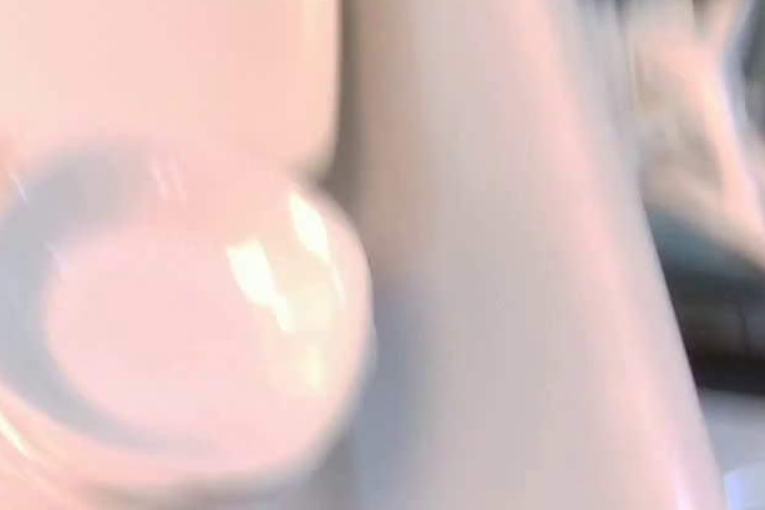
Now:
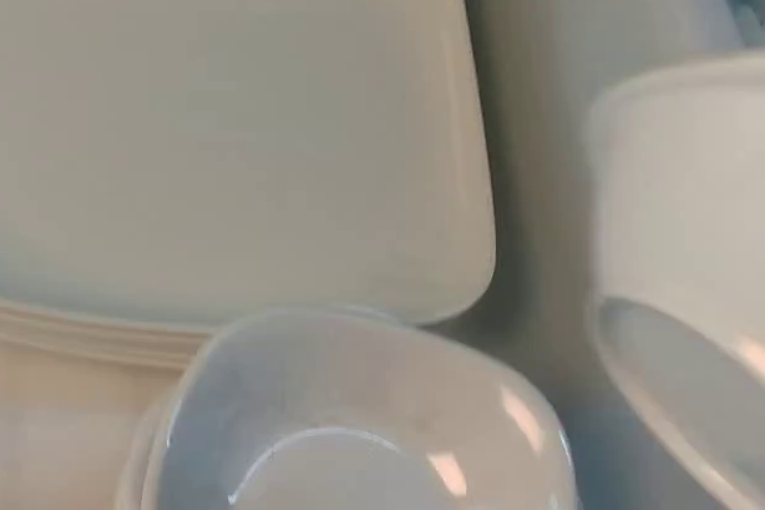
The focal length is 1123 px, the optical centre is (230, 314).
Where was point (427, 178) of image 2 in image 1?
[275, 67]
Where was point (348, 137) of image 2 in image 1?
[206, 18]
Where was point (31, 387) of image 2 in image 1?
out of view
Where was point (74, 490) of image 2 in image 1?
out of view
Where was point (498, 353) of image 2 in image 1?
hidden
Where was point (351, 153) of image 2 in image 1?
[207, 33]
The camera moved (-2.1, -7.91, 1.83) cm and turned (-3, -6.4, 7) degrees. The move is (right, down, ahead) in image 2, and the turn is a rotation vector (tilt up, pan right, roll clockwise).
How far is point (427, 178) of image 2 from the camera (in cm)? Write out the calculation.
In image 1: (275, 67)
Lens distortion: small
Without the rotation = (275, 67) rotated by (3, 6.4, -7) degrees = (368, -9)
Shift in y = -9 - 178 = -187 px
Pixels from centre = -9 - 314 = -323 px
Depth = (focal length * move down - pixels from centre * move ahead) / shift = (1123 * (-7.91) - (-323) * 1.83) / (-187) = (-8882.93 - (-591.09)) / (-187) = -8291.84 / (-187) = 44.3 cm
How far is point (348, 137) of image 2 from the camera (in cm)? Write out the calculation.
In image 1: (206, 18)
Lens distortion: small
Without the rotation = (206, 18) rotated by (3, 6.4, -7) degrees = (292, -49)
Shift in y = -49 - 137 = -186 px
Pixels from centre = -49 - 314 = -363 px
Depth = (focal length * move down - pixels from centre * move ahead) / shift = (1123 * (-7.91) - (-363) * 1.83) / (-186) = (-8882.93 - (-664.29)) / (-186) = -8218.64 / (-186) = 44.2 cm
